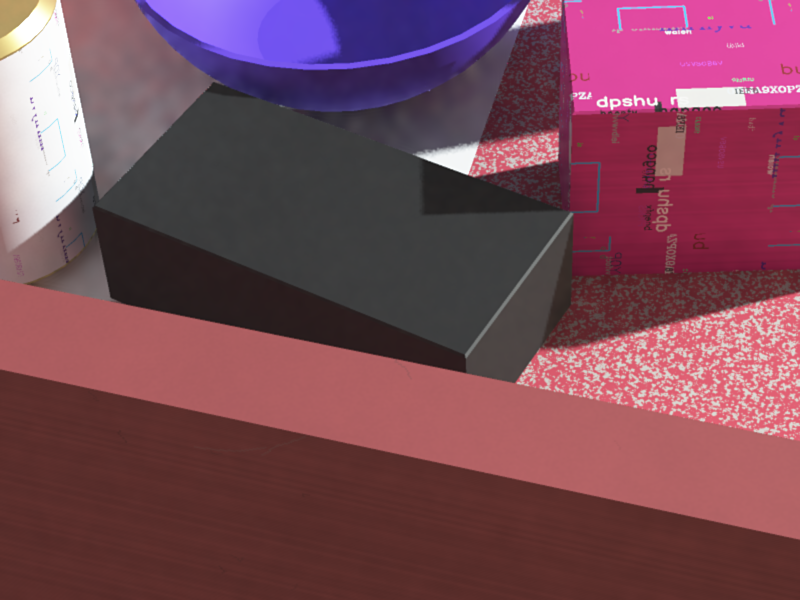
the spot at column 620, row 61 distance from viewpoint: 0.709 meters.
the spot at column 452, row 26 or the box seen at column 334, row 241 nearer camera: The box seen at column 334, row 241.
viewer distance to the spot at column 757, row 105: 0.691 meters.
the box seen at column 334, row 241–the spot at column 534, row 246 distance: 0.067 meters.
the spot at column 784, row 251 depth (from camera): 0.740 meters.
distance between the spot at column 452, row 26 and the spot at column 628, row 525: 0.525 meters.
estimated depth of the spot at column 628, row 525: 0.338 meters.
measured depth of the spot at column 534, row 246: 0.694 meters.
